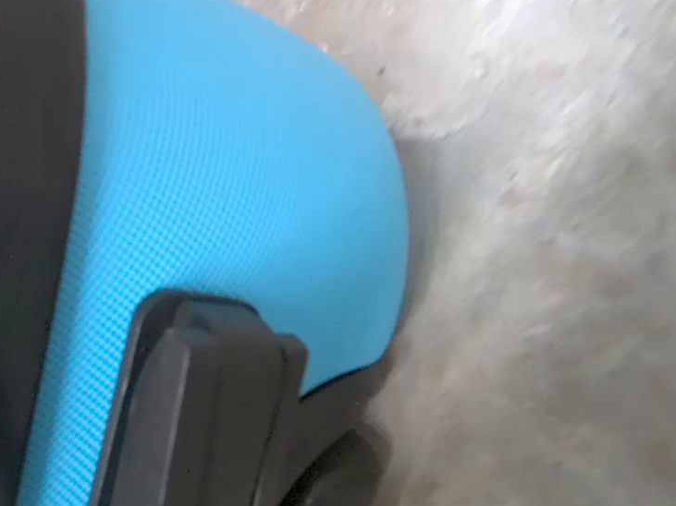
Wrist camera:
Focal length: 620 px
1. how far is it the surface at 578,151 to the surface at 40,200
[centimetres] Answer in JSON.
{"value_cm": 9.5}
2. Report the depth value at the surface at 496,225. [centimetres] Answer in JSON.
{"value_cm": 13.7}
3. What's the camera depth reading for the surface at 40,200? [centimetres] Answer in JSON.
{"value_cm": 7.2}
4. Report the point-to-point distance between the surface at 520,439 and the surface at 590,297. [centimetres] Answer in JSON.
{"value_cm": 2.6}
5. With the surface at 338,283 as zero, what's the depth of the surface at 474,158? [centimetres] Answer in JSON.
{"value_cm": 3.0}
6. Is the camera more than 16 cm away from the surface at 578,151? Answer in JSON.
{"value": false}
